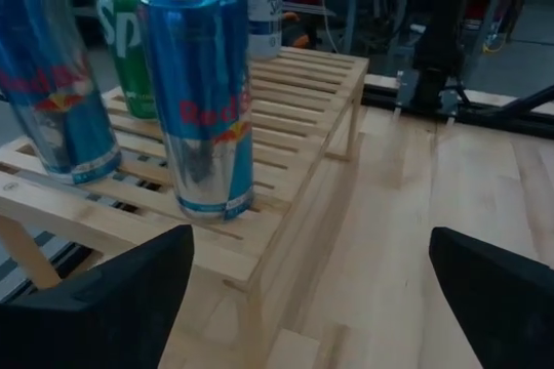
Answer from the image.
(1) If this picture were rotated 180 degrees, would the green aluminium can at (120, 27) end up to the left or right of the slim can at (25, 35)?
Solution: Left.
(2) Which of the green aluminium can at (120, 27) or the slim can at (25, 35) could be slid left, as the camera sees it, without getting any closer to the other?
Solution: The slim can.
